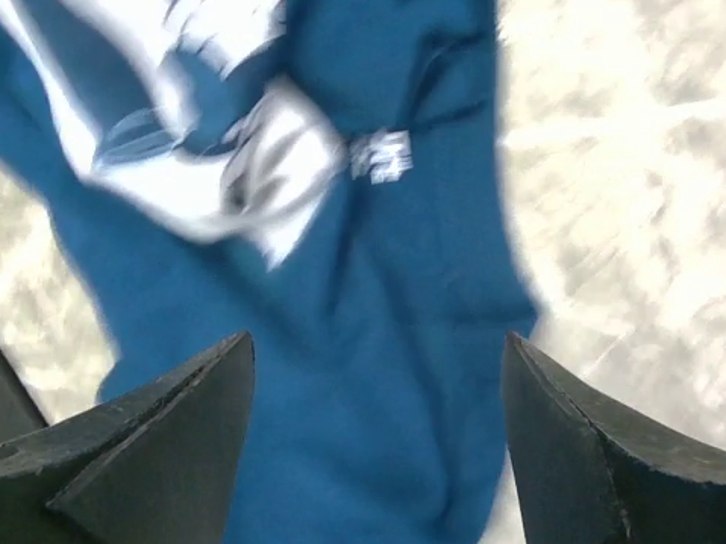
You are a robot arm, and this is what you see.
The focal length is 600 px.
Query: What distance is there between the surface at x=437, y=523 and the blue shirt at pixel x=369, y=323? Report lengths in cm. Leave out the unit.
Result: 10
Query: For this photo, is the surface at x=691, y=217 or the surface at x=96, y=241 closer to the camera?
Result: surface at x=691, y=217
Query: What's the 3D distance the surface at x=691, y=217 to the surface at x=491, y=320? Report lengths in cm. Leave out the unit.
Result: 9
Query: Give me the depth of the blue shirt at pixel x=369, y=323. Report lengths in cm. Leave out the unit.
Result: 25
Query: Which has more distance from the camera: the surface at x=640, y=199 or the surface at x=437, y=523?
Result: surface at x=437, y=523
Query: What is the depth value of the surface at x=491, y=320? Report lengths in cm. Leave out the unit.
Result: 24
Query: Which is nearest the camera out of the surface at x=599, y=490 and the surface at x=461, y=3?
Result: surface at x=599, y=490
